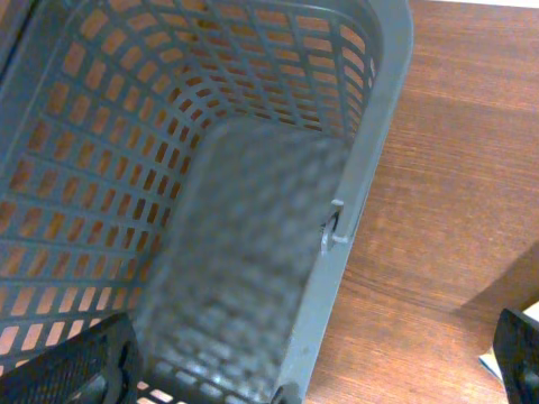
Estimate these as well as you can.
the grey basket seen at (175, 119) depth along approach from the gripper tips = 38.7 cm.
